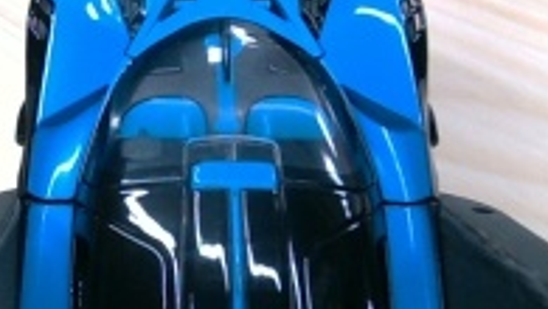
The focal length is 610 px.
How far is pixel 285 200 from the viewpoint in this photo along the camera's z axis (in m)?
0.08

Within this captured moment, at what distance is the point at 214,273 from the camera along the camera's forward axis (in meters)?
0.08

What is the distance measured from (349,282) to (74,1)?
0.185 feet

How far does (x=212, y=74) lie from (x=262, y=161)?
15mm

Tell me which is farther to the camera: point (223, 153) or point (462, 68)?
point (462, 68)

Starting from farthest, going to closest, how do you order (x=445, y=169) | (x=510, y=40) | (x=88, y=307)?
1. (x=510, y=40)
2. (x=445, y=169)
3. (x=88, y=307)

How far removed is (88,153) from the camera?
0.08m

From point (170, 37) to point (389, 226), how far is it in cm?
4.0

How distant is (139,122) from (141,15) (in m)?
0.02

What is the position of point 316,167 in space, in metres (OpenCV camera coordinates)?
(0.005, 0.002, 0.085)

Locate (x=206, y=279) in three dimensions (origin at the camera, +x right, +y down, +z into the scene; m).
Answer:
(-0.009, 0.016, 0.078)

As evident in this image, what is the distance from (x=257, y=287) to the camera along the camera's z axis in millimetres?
79

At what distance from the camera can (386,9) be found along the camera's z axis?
94 mm

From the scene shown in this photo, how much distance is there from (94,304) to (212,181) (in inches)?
0.90

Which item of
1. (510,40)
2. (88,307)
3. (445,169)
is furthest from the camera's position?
(510,40)

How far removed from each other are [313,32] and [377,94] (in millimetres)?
13

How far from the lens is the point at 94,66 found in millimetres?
85

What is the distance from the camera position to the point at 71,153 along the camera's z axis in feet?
0.26

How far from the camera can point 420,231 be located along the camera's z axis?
86 millimetres

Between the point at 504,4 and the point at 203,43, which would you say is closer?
the point at 203,43

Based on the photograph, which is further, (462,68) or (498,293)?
(462,68)

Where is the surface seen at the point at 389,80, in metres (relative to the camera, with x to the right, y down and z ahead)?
(0.015, -0.010, 0.089)

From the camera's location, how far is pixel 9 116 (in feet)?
0.61
